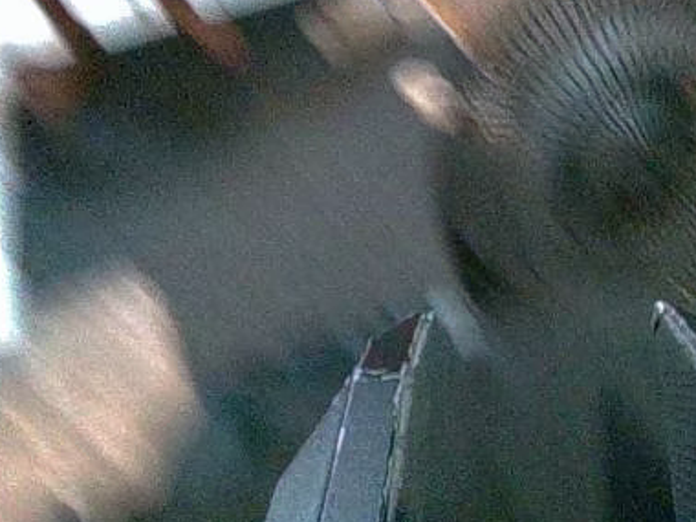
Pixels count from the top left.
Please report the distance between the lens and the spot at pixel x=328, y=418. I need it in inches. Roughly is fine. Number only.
3
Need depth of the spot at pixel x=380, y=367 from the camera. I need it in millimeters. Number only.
93
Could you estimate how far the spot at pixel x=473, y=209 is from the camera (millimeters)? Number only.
506
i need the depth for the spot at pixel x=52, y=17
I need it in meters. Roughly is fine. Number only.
1.25
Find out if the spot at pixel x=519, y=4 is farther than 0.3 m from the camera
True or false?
True
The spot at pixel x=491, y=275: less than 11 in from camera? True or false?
False
